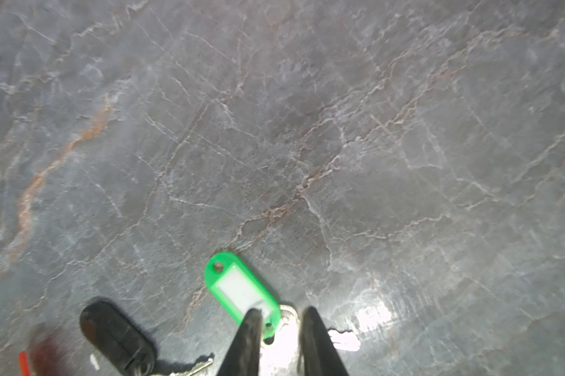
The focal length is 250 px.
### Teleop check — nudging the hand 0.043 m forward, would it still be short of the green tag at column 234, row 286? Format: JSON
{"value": false}

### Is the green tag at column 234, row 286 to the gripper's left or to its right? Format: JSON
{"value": "left"}

